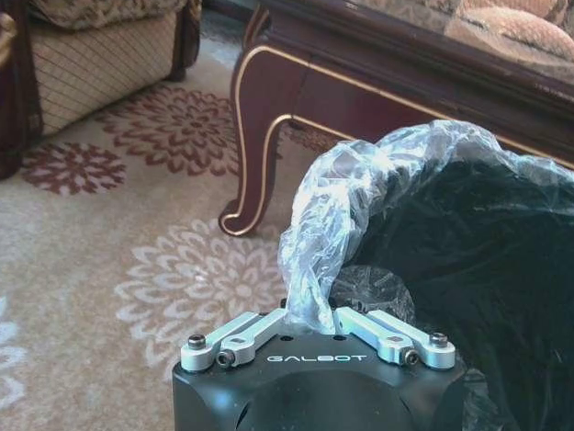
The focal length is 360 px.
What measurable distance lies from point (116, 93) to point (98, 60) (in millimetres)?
145

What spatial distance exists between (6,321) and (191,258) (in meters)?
0.31

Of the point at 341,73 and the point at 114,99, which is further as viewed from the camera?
the point at 114,99

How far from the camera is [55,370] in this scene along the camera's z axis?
0.50 meters

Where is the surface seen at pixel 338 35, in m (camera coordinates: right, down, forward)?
(0.078, -0.271, 0.547)

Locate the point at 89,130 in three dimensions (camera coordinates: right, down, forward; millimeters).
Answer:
(-540, -231, 984)

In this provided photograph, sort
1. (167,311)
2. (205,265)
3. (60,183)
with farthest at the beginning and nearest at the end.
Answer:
1. (60,183)
2. (205,265)
3. (167,311)

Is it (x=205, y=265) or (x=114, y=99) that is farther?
(x=114, y=99)

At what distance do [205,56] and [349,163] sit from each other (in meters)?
1.74

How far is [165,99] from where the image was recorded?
1260 mm

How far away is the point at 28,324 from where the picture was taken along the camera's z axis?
54.1 centimetres

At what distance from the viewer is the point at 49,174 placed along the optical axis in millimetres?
808

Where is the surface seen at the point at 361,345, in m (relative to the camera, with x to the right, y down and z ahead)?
(0.031, 0.054, 0.151)

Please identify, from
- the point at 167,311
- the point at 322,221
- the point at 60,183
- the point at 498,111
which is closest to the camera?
the point at 322,221

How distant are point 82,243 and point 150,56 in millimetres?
715

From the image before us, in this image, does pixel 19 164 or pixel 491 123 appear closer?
pixel 491 123

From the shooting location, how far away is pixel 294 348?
145mm

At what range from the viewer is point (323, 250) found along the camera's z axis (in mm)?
182

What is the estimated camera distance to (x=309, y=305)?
17.2cm

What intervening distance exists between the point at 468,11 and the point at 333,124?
1.60 meters

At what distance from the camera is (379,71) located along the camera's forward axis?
566mm

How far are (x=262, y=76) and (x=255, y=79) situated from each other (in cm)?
1.3

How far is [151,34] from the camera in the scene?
43.03 inches
